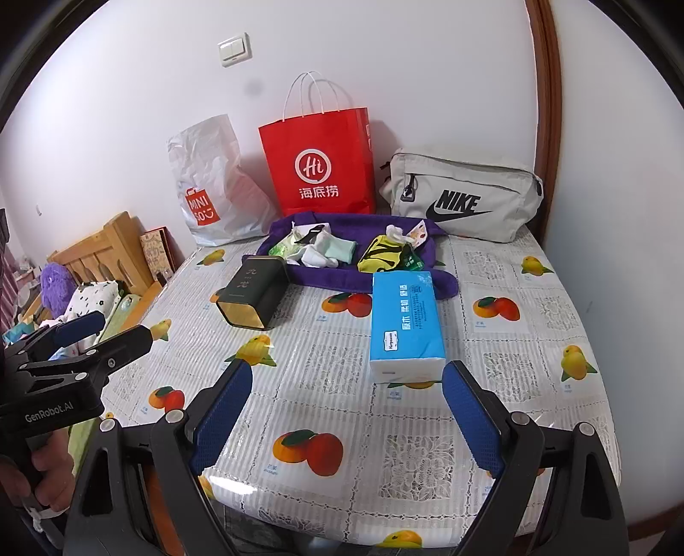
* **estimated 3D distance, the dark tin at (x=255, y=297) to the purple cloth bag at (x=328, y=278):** 5.2 in.
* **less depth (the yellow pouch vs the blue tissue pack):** The blue tissue pack.
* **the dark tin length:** 5.4 in.
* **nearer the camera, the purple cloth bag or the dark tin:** The dark tin.
